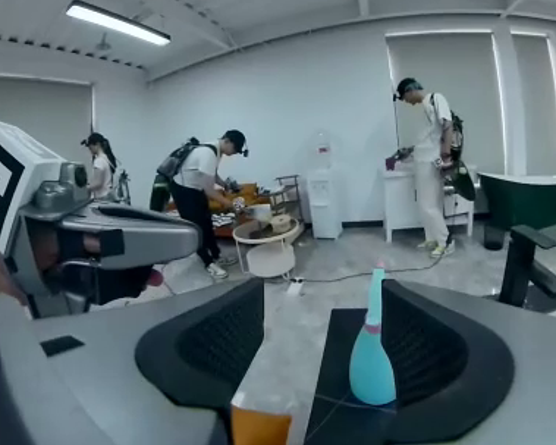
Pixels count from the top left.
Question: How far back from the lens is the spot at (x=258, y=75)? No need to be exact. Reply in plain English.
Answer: The image puts the spot at (x=258, y=75) at a depth of 8 ft.

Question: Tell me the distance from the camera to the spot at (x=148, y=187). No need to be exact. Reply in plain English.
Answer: The spot at (x=148, y=187) lies at roughly 12 ft from the camera.

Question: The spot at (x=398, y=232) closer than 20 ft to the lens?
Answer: yep

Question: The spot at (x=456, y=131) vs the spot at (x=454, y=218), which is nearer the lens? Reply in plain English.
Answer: For the spot at (x=456, y=131) versus the spot at (x=454, y=218), closer to the camera is the spot at (x=456, y=131).

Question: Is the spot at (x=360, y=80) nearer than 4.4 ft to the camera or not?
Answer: nope

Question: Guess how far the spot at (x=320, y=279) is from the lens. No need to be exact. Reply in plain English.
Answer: The spot at (x=320, y=279) is at a depth of 6 ft.

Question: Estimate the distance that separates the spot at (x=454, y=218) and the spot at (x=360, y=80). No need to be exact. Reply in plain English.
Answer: In the real scene, the spot at (x=454, y=218) and the spot at (x=360, y=80) are separated by 6 ft, point to point.

